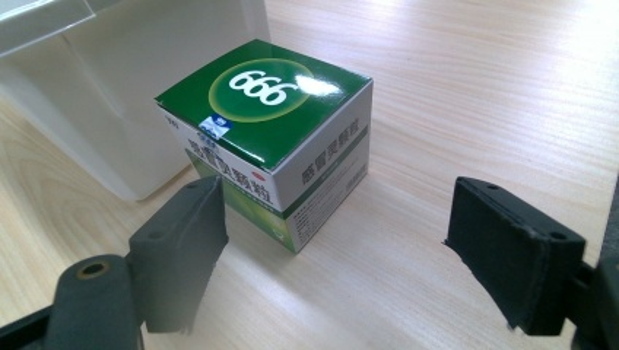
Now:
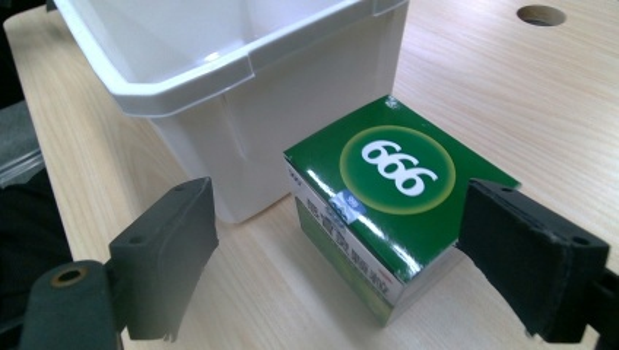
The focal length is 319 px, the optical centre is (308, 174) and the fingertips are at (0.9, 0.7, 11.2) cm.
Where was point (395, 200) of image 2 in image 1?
[260, 111]
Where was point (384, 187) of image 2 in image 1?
[250, 104]
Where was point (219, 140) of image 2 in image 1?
[82, 95]
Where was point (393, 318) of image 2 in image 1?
[302, 242]
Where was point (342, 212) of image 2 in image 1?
[211, 131]
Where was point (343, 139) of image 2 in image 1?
[212, 77]
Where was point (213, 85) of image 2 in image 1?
[47, 23]
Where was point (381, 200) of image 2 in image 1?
[247, 114]
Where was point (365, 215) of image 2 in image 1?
[233, 128]
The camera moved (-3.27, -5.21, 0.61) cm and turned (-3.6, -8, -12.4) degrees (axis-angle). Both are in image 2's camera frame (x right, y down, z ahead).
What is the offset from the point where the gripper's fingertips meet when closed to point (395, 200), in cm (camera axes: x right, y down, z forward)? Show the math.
Same point in image 1: (260, 111)
Lens distortion: small
Corrected for the turn = (260, 111) rotated by (3.6, 8, 12.4) degrees = (321, 86)
Shift in y = 86 - 200 = -114 px
Pixels from centre = 86 - 174 = -88 px
Depth = (focal length · move down - pixels from centre · move ahead) / shift = (319 · (-5.21) - (-88) · 0.61) / (-114) = (-1661.99 - (-53.68)) / (-114) = -1608.31 / (-114) = 14.1 cm
Right of the camera = (x - centre x) · depth / focal length = (395 - 308) · 14.1 / 319 = 3.8 cm
Down from the camera = (y - centre y) · depth / focal length = (200 - 174) · 14.1 / 319 = 1.1 cm
From the fingertips = (right, down, depth) - fingertips = (3.8, 1.1, 14.1) - (0.9, 0.7, 11.2) = (2.9, 0.4, 2.9) cm
If I closed now, would that point be between the fingertips? no
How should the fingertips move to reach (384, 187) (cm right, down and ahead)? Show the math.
Same point in image 1: (250, 104)
Lens distortion: small
Corrected for the turn = (250, 104) rotated by (3.6, 8, 12.4) degrees = (313, 78)
Shift in y = 78 - 187 = -109 px
Pixels from centre = 78 - 174 = -96 px
Depth = (focal length · move down - pixels from centre · move ahead) / shift = (319 · (-5.21) - (-96) · 0.61) / (-109) = (-1661.99 - (-58.56)) / (-109) = -1603.43 / (-109) = 14.7 cm
Right of the camera = (x - centre x) · depth / focal length = (384 - 308) · 14.7 / 319 = 3.5 cm
Down from the camera = (y - centre y) · depth / focal length = (187 - 174) · 14.7 / 319 = 0.6 cm
From the fingertips = (right, down, depth) - fingertips = (3.5, 0.6, 14.7) - (0.9, 0.7, 11.2) = (2.6, -0.1, 3.5) cm
If I closed now, would that point be between the fingertips? no
